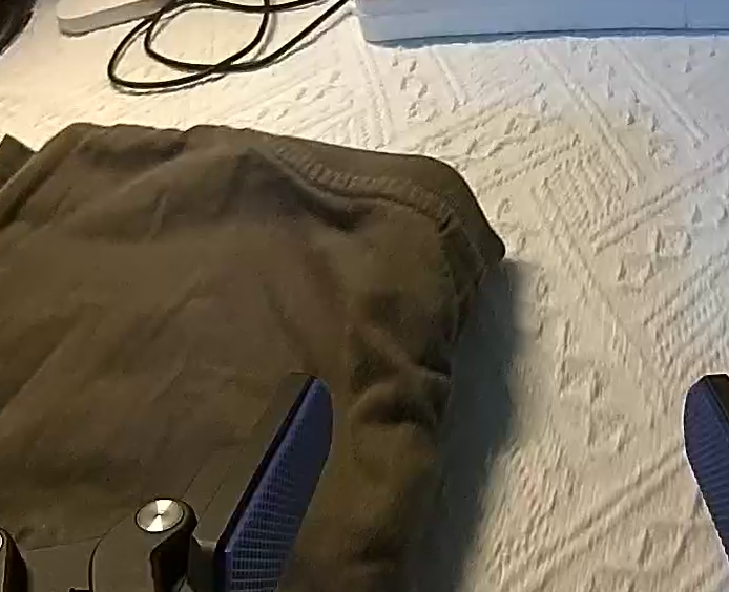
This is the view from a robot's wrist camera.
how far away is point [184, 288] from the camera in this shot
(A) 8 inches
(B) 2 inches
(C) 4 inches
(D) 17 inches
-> (A)
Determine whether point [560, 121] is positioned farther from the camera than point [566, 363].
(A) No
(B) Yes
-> (B)
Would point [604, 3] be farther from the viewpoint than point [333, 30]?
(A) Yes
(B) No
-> (B)
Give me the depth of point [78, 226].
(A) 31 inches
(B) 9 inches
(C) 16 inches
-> (B)
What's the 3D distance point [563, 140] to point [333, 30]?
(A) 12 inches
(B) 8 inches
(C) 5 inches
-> (C)
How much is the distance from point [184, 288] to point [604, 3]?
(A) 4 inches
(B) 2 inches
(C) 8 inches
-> (C)
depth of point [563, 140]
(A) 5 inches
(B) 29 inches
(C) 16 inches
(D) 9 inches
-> (D)
